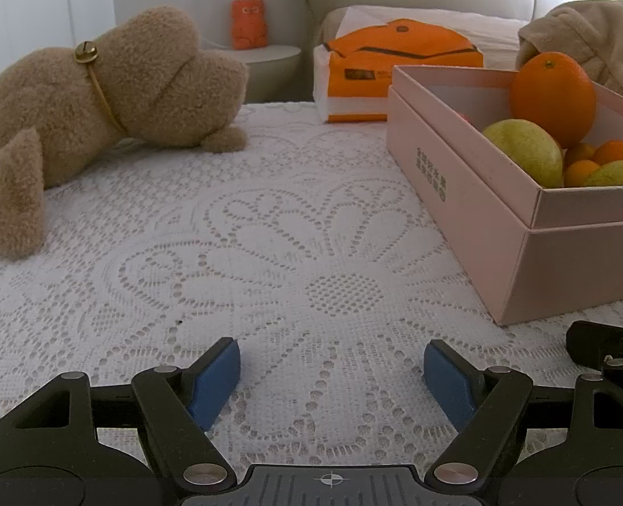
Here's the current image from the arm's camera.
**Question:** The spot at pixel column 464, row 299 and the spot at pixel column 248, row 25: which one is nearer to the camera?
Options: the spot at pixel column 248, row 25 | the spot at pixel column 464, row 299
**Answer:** the spot at pixel column 464, row 299

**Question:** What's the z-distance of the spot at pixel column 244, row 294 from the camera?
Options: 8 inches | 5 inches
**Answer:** 8 inches

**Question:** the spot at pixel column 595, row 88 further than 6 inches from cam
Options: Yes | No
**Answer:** Yes

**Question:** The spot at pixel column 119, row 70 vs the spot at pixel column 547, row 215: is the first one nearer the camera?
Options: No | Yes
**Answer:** No

